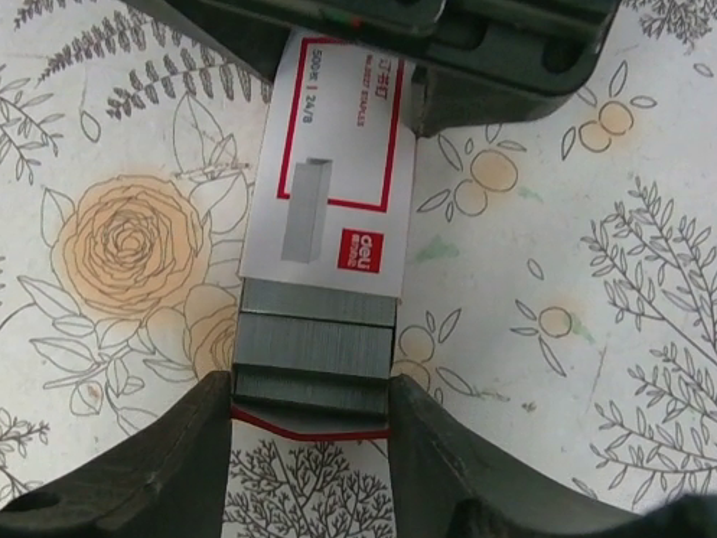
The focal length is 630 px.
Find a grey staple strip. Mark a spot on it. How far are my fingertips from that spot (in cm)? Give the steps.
Where the fingertips would meet: pixel (309, 390), depth ≈ 14.9 cm
Grey staple strip: pixel (270, 297), depth ≈ 15.0 cm
Ahead = object depth − fingertip depth = 15.0 − 14.9 = 0.1 cm
Right of the fingertips ≈ -0.9 cm
Down from the fingertips ≈ -2.2 cm
Straight-line distance = √(ahead² + right² + down²) = √(0.1² + (-0.9)² + (-2.2)²) = 2.4 cm
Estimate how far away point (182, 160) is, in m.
0.168
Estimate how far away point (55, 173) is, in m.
0.168
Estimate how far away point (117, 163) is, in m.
0.168
